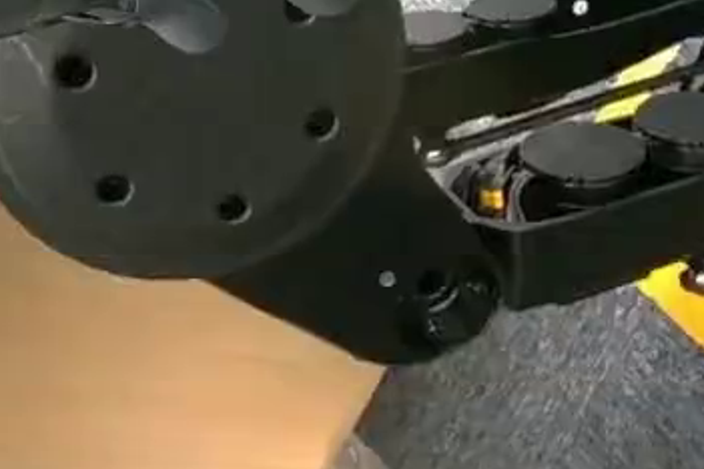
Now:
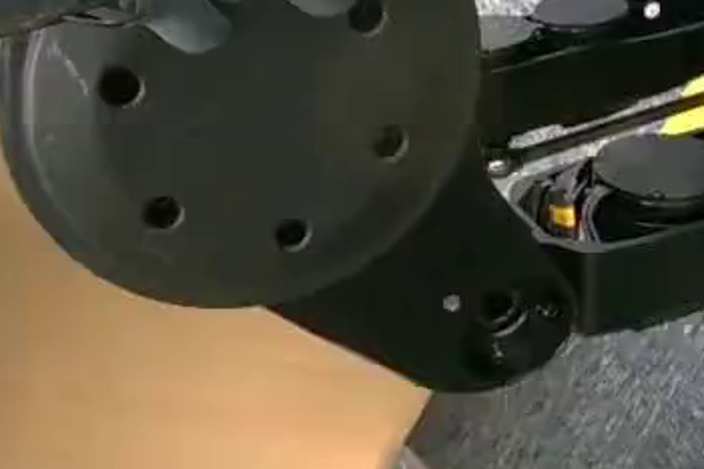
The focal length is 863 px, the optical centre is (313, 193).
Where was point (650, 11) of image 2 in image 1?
[578, 7]
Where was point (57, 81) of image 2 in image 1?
[15, 65]
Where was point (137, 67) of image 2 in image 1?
[89, 53]
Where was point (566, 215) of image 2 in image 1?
[495, 198]
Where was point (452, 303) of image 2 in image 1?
[387, 279]
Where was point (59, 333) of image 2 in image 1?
[9, 328]
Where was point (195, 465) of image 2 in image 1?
[147, 457]
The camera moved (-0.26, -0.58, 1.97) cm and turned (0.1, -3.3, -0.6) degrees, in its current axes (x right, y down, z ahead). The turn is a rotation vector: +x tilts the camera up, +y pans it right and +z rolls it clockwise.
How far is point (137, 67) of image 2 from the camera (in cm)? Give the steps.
Same point in image 1: (89, 53)
Lens distortion: small
With the camera's turn undone = (89, 53) rotated by (-0.1, 3.3, 0.6) degrees = (143, 54)
Shift in y = 54 - 67 = -13 px
Pixels from centre = 54 - 193 = -139 px
Depth = (focal length × move down - pixels from centre × move ahead) / shift = (863 × (-0.58) - (-139) × 1.97) / (-13) = (-500.54 - (-273.83)) / (-13) = -226.71 / (-13) = 17.4 cm
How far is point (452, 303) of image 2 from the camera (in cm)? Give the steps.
Same point in image 1: (387, 279)
Lens distortion: small
With the camera's turn undone = (387, 279) rotated by (-0.1, 3.3, 0.6) degrees = (436, 282)
Shift in y = 282 - 303 = -21 px
Pixels from centre = 282 - 193 = 89 px
Depth = (focal length × move down - pixels from centre × move ahead) / shift = (863 × (-0.58) - 89 × 1.97) / (-21) = (-500.54 - 175.33) / (-21) = -675.87 / (-21) = 32.2 cm
